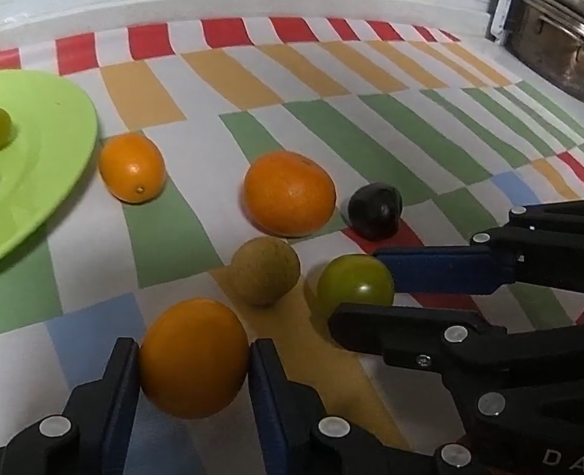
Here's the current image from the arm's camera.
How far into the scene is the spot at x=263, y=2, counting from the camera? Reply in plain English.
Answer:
It's roughly 36.6 centimetres from the lens.
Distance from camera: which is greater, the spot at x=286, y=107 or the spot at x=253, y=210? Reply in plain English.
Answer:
The spot at x=286, y=107, by depth.
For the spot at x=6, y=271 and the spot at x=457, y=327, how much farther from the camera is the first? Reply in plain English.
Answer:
3.3 centimetres more distance.
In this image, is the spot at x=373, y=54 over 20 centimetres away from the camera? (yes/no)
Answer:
Yes.
